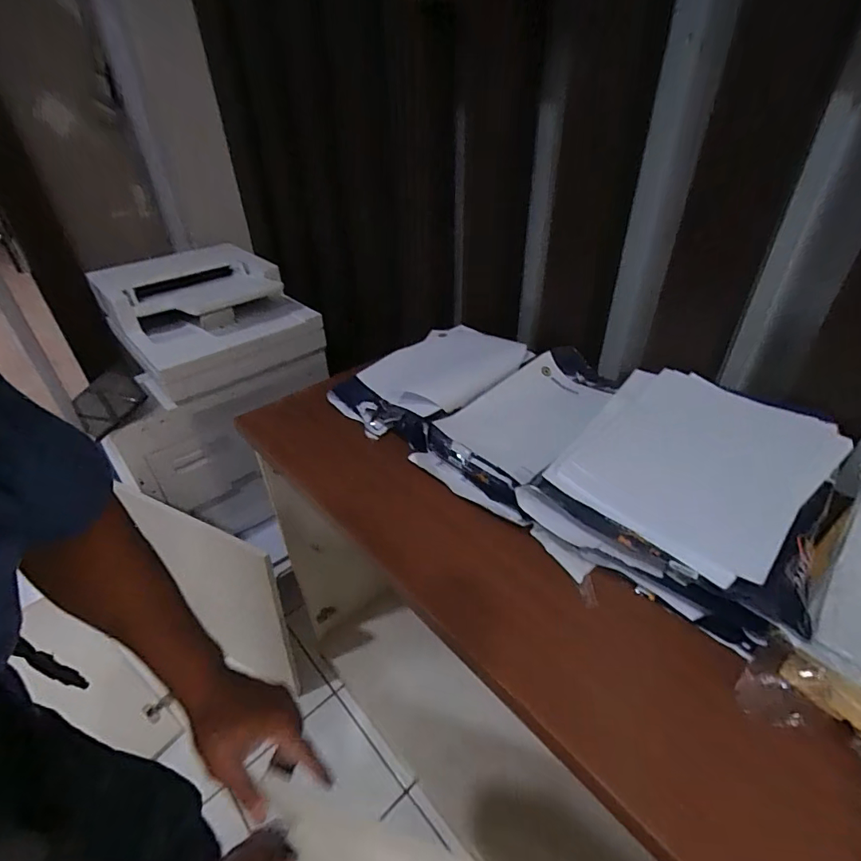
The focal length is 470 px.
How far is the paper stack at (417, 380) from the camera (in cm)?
87.8
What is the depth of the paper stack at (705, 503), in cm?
60.1
